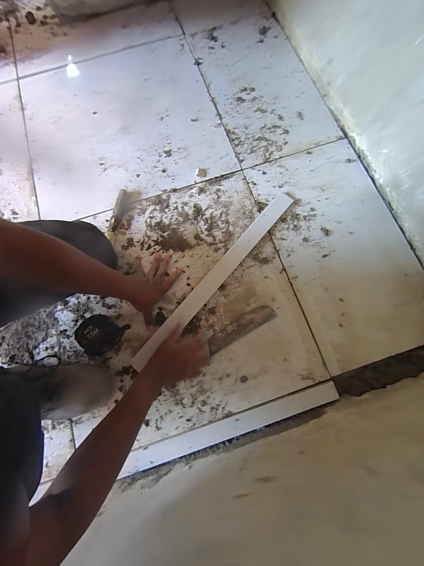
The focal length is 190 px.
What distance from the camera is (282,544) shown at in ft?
0.69

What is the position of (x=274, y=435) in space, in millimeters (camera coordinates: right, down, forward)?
(129, 317, 403)

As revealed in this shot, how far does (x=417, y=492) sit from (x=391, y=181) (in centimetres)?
63.7

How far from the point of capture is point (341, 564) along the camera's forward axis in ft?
0.59

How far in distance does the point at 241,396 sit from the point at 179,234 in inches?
17.52

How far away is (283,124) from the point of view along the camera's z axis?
62.0 cm

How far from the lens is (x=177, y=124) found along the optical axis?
0.63 metres

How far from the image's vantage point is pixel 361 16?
469 mm

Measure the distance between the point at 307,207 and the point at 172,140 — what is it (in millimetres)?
470

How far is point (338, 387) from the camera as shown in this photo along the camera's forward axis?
47.1 cm

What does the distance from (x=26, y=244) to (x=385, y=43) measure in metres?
0.83

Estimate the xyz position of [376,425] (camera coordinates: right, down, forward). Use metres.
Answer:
(0.285, 0.247, 0.336)

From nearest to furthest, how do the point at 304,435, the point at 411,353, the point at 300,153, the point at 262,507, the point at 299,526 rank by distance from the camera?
the point at 299,526, the point at 262,507, the point at 304,435, the point at 411,353, the point at 300,153

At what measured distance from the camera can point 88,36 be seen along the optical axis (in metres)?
0.78

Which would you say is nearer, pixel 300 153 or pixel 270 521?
pixel 270 521

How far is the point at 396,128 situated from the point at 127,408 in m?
0.85

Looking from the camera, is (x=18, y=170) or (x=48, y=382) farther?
(x=18, y=170)

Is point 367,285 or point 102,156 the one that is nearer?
point 367,285

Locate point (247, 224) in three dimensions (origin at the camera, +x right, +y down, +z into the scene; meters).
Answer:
(0.101, -0.165, 0.547)

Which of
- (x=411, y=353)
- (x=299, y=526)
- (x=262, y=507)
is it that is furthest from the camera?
(x=411, y=353)

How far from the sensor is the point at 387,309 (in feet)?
1.59

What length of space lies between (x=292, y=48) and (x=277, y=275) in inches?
33.34

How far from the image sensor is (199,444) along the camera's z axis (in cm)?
43.2
